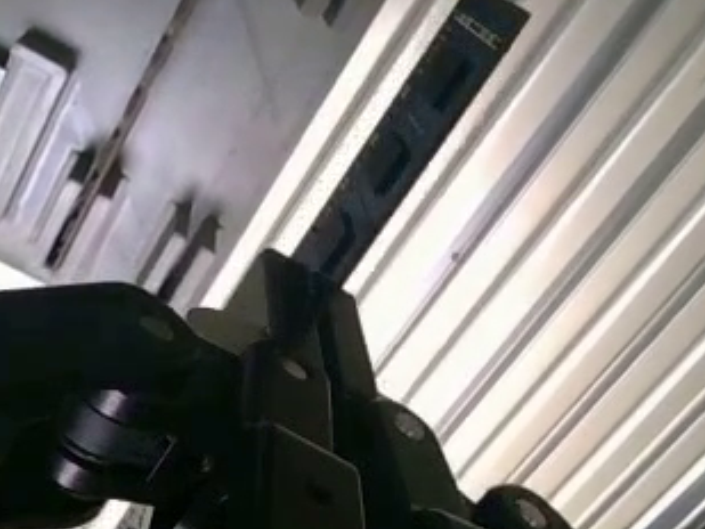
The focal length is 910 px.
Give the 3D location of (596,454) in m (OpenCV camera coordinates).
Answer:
(0.096, 0.076, 0.364)

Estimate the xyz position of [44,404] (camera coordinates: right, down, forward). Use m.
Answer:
(-0.033, 0.015, 0.094)

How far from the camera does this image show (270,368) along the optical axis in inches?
4.49

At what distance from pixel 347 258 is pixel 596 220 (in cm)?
19.2

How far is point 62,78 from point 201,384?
18.3cm

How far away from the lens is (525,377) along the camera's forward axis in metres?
0.346

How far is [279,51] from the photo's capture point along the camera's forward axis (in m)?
0.280

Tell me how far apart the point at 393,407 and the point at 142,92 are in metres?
0.184

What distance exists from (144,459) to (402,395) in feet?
0.801

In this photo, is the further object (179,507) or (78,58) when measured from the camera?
(78,58)

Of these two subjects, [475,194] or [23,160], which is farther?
[475,194]

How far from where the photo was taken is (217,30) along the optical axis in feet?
0.900

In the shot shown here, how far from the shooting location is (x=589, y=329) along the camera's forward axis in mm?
339

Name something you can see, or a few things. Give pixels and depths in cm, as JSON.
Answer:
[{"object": "ram", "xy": [411, 142], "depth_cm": 14.3}]

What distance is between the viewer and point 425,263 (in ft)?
1.055

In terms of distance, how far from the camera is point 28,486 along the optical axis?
9.7 centimetres

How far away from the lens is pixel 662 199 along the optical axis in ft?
1.053
